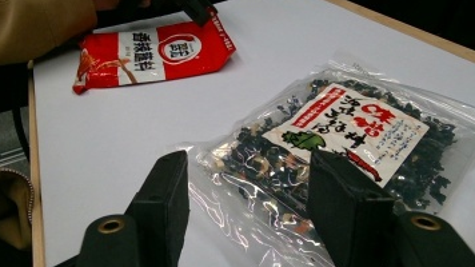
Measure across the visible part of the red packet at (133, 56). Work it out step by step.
Physical span ≈ 20.4 cm
Opposite edges: (79, 66), (230, 40)
Span in pixels = √((230 − 79)² + (66 − 40)²) = 153 px
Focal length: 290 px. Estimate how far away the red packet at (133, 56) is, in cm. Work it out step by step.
Depth = focal length × physical span ÷ span in pixels = 290 × 20.4 ÷ 153 = 38.7 cm
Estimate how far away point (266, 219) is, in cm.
20.4
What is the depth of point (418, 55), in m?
0.380
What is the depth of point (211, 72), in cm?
37.6
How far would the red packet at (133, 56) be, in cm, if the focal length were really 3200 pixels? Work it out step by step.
Depth = focal length × physical span ÷ span in pixels = 3200 × 20.4 ÷ 153 = 426.7 cm
